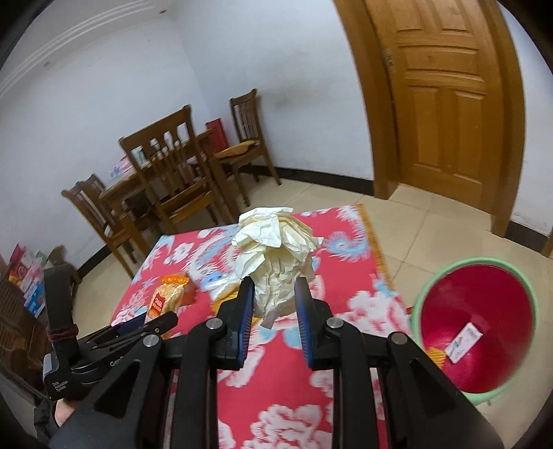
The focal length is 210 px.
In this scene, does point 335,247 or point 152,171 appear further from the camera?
point 152,171

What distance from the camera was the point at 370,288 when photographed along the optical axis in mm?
273

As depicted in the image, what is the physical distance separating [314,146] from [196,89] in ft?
6.17

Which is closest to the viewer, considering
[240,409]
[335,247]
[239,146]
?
[240,409]

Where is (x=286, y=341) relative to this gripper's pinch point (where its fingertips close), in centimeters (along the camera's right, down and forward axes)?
(1.4, 11.1, 12.1)

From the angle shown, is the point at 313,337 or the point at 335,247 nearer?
the point at 313,337

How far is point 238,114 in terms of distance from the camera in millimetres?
1830

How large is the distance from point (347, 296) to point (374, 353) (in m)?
0.23

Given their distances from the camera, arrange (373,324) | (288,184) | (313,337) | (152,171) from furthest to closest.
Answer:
(288,184)
(152,171)
(373,324)
(313,337)

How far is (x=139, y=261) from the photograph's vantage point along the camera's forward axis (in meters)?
1.69

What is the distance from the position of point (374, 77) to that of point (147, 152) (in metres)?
1.32

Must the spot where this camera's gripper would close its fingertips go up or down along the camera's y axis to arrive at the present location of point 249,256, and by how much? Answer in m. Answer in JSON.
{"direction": "up", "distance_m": 0.022}

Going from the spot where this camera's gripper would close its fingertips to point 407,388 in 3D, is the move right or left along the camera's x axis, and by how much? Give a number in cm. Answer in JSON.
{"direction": "right", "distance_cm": 4.0}

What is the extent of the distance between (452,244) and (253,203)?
156.4 centimetres

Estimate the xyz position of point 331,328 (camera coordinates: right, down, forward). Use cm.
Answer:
(2.2, 3.9, 7.4)

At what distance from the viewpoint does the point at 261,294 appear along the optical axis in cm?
11.7

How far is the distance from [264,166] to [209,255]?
1.84 meters

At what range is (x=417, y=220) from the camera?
3.550 feet

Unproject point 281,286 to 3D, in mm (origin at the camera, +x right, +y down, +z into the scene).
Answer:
(4, 33, 119)

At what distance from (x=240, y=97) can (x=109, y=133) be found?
5.275ft

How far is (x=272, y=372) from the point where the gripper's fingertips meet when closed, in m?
0.17

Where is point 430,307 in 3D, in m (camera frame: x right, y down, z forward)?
(0.277, 0.141, 0.285)

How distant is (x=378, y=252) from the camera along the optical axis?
320 mm

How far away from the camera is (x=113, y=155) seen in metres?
1.85

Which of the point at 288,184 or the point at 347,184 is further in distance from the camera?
the point at 288,184

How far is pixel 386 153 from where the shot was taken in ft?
3.88

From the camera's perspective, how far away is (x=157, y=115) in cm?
204.0
